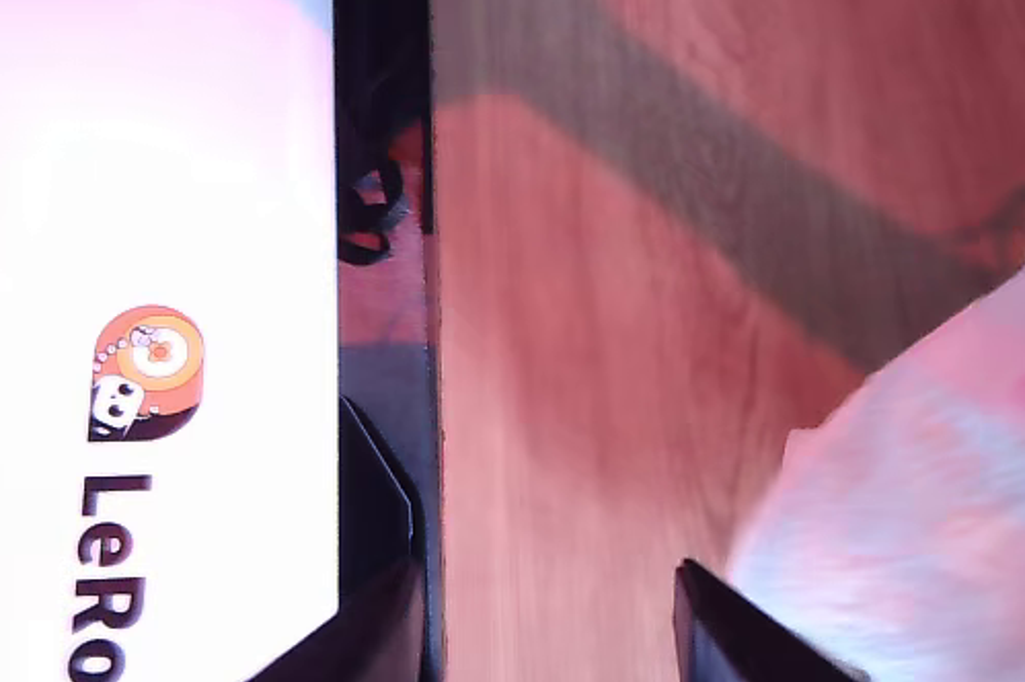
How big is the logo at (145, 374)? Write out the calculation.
Real size ≈ 4.7 cm
Opposite edges: (145, 307), (145, 440)
Size in the image = 440 - 307 = 133 px
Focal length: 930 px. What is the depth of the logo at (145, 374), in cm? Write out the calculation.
Distance = focal length · real size / size in the image = 930 · 4.7 / 133 = 32.9 cm
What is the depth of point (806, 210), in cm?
36.8
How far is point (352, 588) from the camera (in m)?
0.303
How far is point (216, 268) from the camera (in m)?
0.325
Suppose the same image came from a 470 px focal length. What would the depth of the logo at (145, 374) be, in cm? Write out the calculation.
Distance = focal length · real size / size in the image = 470 · 4.7 / 133 = 16.6 cm
